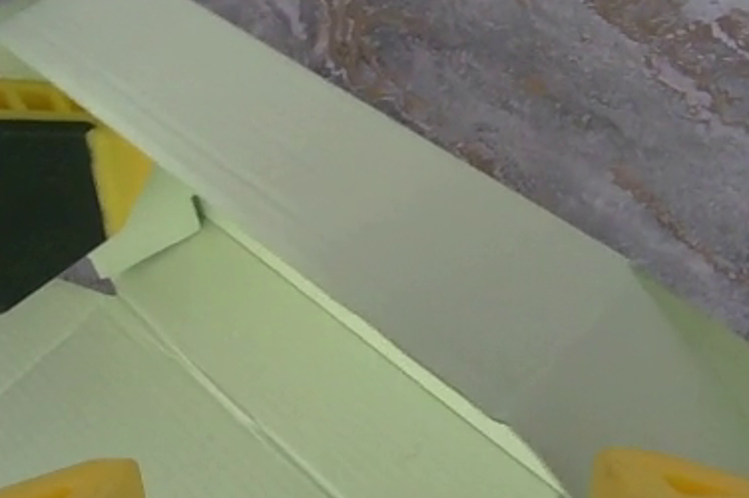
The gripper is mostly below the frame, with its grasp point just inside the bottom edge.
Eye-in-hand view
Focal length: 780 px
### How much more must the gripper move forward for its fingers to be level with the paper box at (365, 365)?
Approx. 0.119 m.

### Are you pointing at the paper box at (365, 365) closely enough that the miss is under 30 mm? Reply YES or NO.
NO

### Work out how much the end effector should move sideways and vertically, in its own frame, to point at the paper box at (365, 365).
Right by 0.002 m, down by 0.073 m.

